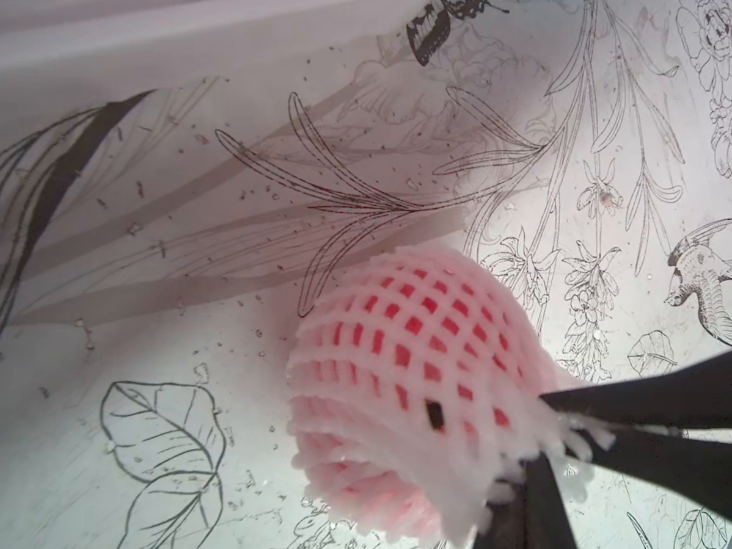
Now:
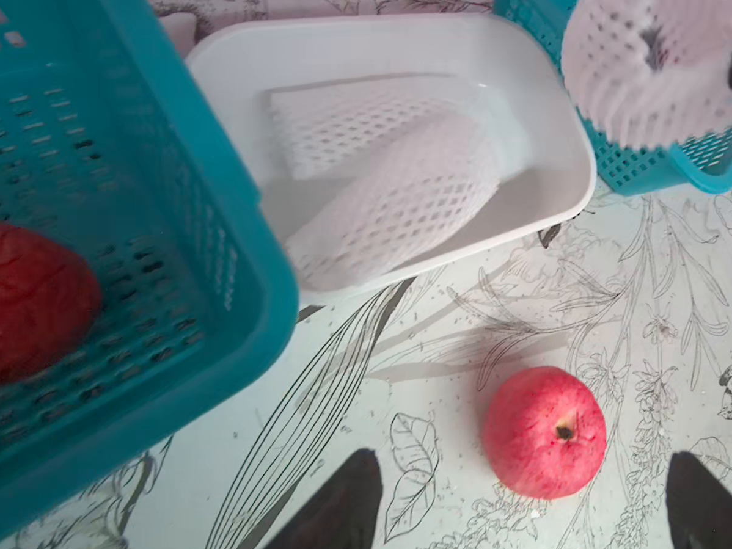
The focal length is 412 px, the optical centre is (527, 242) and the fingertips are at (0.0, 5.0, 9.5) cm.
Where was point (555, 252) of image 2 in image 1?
[440, 74]
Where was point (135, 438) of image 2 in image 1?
out of view
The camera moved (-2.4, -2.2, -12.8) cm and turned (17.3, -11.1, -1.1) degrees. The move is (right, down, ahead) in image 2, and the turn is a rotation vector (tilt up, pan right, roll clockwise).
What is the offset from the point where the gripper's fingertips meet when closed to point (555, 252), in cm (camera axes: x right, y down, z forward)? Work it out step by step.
Match in image 1: (440, 74)
Lens distortion: small, but non-square pixels can throw off triangulation
Depth by eye ~ 35.2 cm
Right of the camera = (x - centre x) * depth / focal length = (555 - 527) * 35.2 / 412 = 2.4 cm
Down from the camera = (y - centre y) * depth / focal length = (252 - 242) * 35.2 / 412 = 0.9 cm
Offset = (right, down, depth) - fingertips = (2.4, 0.9, 35.2) - (0.0, 5.0, 9.5) = (2.4, -4.1, 25.7) cm
Is that point where the fingertips would close? no
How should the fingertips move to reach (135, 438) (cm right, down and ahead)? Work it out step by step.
Match in image 1: out of view, so can't triangulate
Depth by eye ~ 13.8 cm
Right of the camera ~ -13.1 cm
Down from the camera ~ 6.2 cm
Offset = (right, down, depth) - fingertips = (-13.1, 6.2, 13.8) - (0.0, 5.0, 9.5) = (-13.1, 1.2, 4.3) cm
Is that point where the fingertips would close? no
